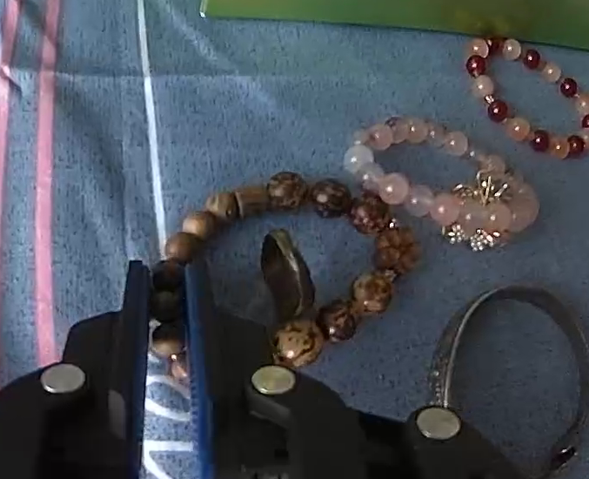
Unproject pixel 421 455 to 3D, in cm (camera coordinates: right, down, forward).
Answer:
(2.0, 3.1, 7.2)

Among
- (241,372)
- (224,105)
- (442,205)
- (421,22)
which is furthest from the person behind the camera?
(421,22)

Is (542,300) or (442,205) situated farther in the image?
(542,300)

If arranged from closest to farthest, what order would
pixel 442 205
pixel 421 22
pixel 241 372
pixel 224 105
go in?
pixel 241 372 < pixel 442 205 < pixel 224 105 < pixel 421 22

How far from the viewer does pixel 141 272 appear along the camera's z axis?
0.117m

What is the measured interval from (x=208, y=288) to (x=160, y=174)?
0.145ft

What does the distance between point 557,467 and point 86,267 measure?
0.483 feet

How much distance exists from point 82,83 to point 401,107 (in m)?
0.104

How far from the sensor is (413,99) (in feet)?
0.575

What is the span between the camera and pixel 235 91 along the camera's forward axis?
159 mm

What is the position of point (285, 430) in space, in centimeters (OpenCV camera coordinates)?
(0.0, 3.0, 8.0)

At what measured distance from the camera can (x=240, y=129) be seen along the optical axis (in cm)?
15.4

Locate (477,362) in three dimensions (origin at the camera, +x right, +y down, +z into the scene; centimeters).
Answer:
(5.3, 3.6, 14.4)

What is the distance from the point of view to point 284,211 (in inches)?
5.78

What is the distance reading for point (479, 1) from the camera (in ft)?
0.579

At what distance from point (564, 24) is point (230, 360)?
197mm

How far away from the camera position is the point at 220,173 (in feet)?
0.481

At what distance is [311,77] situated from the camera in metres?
0.168

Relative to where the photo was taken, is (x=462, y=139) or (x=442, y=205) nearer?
(x=442, y=205)

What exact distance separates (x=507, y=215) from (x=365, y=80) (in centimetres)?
6.9

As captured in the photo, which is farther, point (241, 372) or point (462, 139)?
point (462, 139)

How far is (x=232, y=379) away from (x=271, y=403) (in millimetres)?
11

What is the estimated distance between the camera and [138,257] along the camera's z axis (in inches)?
5.15
